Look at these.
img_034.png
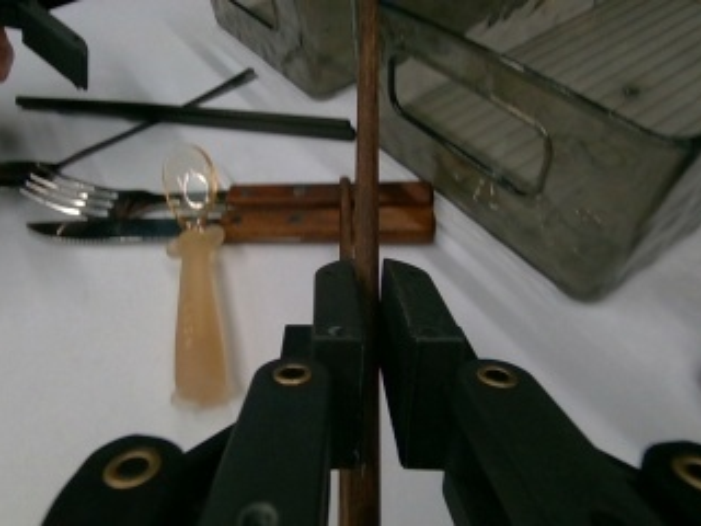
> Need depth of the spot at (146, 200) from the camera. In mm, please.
Roughly 238 millimetres.
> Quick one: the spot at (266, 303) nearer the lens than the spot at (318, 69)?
Yes.
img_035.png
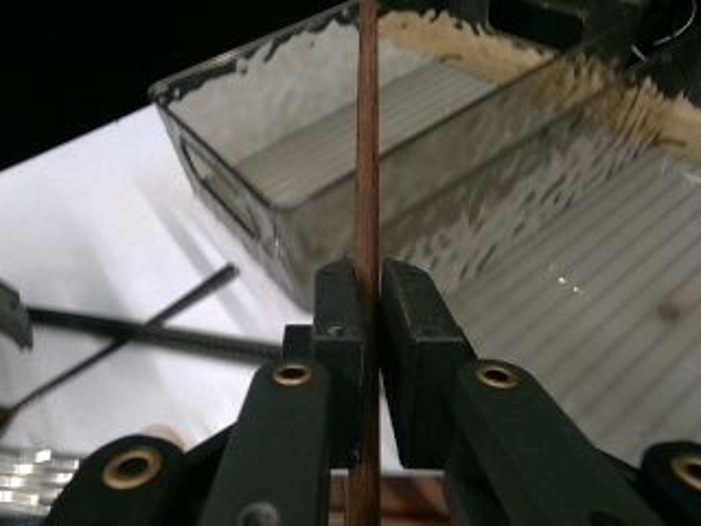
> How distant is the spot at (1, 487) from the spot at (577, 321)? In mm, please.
About 277 millimetres apart.
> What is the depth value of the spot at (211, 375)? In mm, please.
Roughly 233 millimetres.
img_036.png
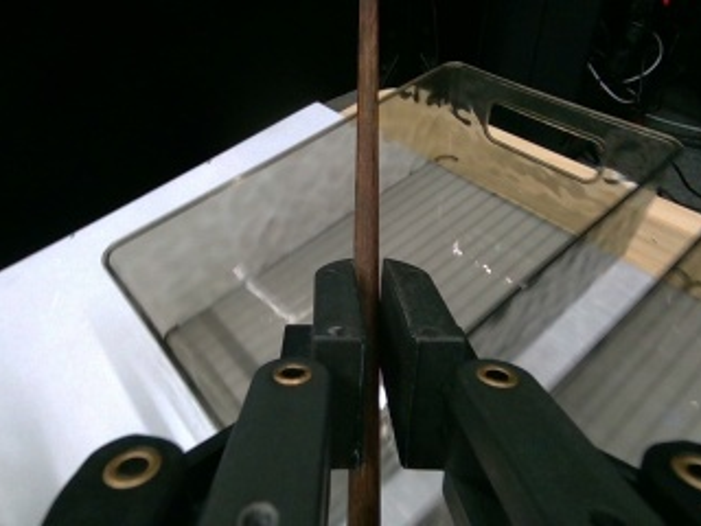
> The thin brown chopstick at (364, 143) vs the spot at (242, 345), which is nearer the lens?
The thin brown chopstick at (364, 143) is closer.
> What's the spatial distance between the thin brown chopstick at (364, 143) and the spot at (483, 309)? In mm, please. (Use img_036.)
Around 185 millimetres.
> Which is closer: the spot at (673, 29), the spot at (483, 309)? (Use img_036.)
The spot at (483, 309), I think.
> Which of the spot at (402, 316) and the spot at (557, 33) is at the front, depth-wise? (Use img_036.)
The spot at (402, 316) is closer.
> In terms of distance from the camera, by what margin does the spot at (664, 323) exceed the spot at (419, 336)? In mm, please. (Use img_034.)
That's about 107 millimetres.
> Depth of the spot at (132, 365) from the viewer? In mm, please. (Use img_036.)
Looks like 273 millimetres.
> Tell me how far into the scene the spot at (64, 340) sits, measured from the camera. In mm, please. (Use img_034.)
I'd estimate 195 millimetres.
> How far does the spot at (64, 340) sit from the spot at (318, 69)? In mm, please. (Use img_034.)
Roughly 193 millimetres.
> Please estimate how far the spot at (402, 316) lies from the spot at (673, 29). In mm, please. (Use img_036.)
1670 millimetres
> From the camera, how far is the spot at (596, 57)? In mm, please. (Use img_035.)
Roughly 277 millimetres from the viewpoint.
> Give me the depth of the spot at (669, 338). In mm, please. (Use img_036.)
Maybe 260 millimetres.
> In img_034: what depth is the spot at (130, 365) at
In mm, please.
About 185 millimetres from the camera.
